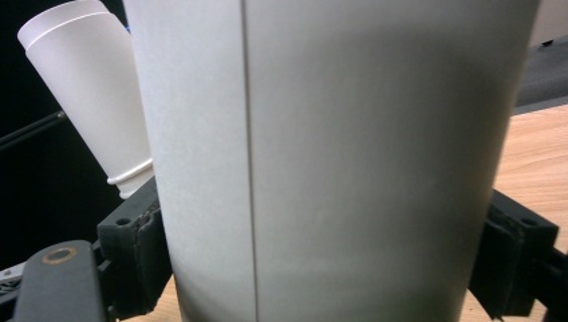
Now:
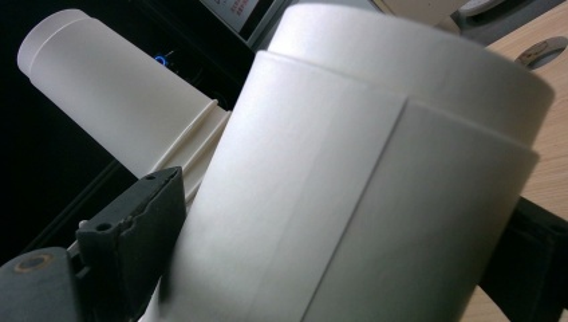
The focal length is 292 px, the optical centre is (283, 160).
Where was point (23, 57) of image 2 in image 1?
[26, 32]
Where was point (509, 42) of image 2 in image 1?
hidden
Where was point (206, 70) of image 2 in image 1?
hidden
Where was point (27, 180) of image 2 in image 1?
out of view
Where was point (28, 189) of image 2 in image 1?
out of view
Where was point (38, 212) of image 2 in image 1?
out of view
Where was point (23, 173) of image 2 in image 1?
out of view
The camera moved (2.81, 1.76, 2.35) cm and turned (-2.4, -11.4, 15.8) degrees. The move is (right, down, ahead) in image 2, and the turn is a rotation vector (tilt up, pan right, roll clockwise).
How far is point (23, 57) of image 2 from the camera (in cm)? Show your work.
Match in image 1: (26, 32)
Lens distortion: small
With the camera's turn undone = (26, 32) rotated by (2.4, 11.4, -15.8) degrees = (90, 95)
Disparity in x = 90 - 23 = 67 px
Pixels from centre = 90 - 283 = -193 px
Depth = (focal length × move right - pixels from centre × move ahead) / disparity = (292 × 2.81 - (-193) × 2.35) / 67 = (820.52 - (-453.55)) / 67 = 1274.07 / 67 = 19.0 cm
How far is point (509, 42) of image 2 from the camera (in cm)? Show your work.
Match in image 1: hidden, so can't triangulate
Estimated depth ≈ 37.8 cm
